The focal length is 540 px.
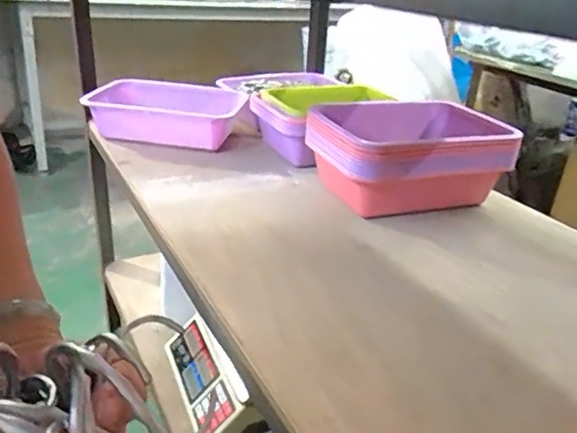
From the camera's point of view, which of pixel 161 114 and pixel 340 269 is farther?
pixel 161 114

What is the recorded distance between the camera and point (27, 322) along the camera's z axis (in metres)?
0.29

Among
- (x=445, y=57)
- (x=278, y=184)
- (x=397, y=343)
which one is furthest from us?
(x=445, y=57)

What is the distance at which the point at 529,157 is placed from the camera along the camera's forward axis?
74.34 inches

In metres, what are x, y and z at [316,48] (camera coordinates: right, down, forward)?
(0.068, -0.414, 1.332)

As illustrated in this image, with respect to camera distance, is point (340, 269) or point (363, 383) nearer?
point (363, 383)

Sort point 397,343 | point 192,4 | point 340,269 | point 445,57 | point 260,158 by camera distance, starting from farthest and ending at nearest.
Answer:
1. point 192,4
2. point 445,57
3. point 260,158
4. point 340,269
5. point 397,343

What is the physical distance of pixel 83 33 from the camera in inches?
44.39

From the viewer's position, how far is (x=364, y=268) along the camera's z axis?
701 mm

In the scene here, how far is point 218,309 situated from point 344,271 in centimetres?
18.2

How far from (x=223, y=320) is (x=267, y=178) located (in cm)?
41.8

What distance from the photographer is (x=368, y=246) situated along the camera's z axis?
0.75 metres

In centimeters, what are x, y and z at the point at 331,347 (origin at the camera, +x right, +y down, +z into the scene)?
(4.4, 13.4, 55.2)

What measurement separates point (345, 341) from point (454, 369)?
11.1cm

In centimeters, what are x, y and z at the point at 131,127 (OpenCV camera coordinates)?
(-29.7, -16.9, 102.2)

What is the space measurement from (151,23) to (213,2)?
28.0 cm

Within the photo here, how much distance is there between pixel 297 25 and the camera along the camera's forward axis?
212.8cm

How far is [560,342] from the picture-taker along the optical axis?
0.58 m

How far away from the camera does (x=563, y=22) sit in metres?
0.19

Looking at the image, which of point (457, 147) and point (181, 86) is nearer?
point (457, 147)

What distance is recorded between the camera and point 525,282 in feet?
2.29

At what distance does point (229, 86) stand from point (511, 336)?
0.84 meters
